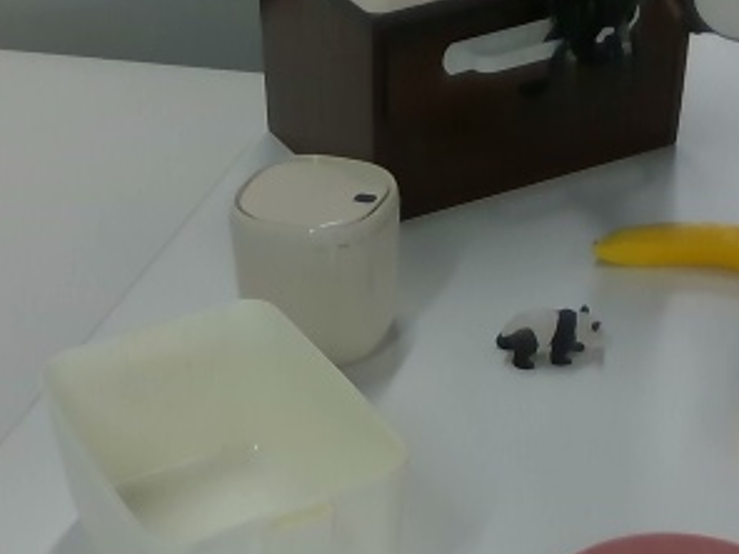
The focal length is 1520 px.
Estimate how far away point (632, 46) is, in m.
1.31
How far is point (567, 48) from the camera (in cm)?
138.1
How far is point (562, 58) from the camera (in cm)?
139.3
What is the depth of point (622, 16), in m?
1.31
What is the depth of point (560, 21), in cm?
138.1
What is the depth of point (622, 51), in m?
1.31
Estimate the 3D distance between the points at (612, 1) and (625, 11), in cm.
1.4
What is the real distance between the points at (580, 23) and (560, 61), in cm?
6.4
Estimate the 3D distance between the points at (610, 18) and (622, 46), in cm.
2.6
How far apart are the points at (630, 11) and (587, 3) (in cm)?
3.7
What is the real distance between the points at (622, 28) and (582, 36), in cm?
5.1
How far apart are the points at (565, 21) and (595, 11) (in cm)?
6.7
